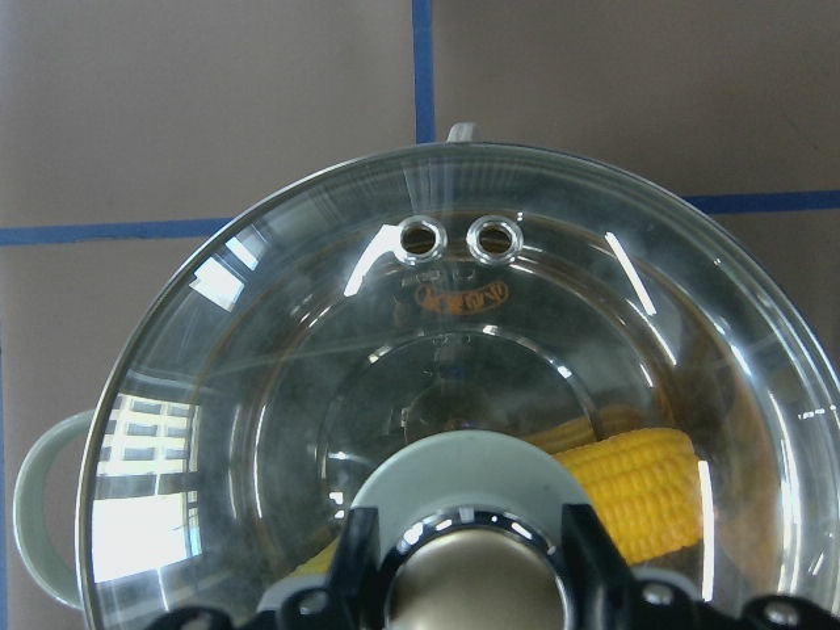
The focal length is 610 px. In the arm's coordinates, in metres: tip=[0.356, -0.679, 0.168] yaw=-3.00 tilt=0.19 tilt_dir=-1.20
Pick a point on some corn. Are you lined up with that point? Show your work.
Corn: at (639, 478)
Going straight down, the gripper lands at: (469, 539)
Offset right in the image ≈ 0.065 m
Offset up in the image ≈ 0.003 m
Image right, in the arm's axes = (cos(yaw), sin(yaw)) = (cos(-3.00), sin(-3.00)) = (-0.990, -0.141)
Image up, in the arm's axes = (-sin(yaw), cos(yaw)) = (0.141, -0.990)
Move = offset right · image right + offset up · image up = 0.065 · (-0.990, -0.141) + 0.003 · (0.141, -0.990) = (-0.064, -0.012) m
Goal = tip + move = (0.356, -0.679) + (-0.064, -0.012) = (0.292, -0.691) m
Distance to move = √((-0.064)² + (-0.012)²) = 0.065 m
Lined up (within 0.02 m)? 0.065 ≥ 0.02, so no
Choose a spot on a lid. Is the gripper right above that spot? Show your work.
Lid: at (412, 294)
Going straight down, the gripper lands at: (469, 539)
Offset right in the image ≈ -0.019 m
Offset up in the image ≈ 0.077 m
Image right, in the arm's axes = (cos(yaw), sin(yaw)) = (cos(-3.00), sin(-3.00)) = (-0.990, -0.141)
Image up, in the arm's axes = (-sin(yaw), cos(yaw)) = (0.141, -0.990)
Move = offset right · image right + offset up · image up = -0.019 · (-0.990, -0.141) + 0.077 · (0.141, -0.990) = (0.030, -0.074) m
Goal = tip + move = (0.356, -0.679) + (0.030, -0.074) = (0.386, -0.753) m
Distance to move = √(0.030² + (-0.074)²) = 0.080 m
Lined up (within 0.02 m)? 0.080 ≥ 0.02, so no
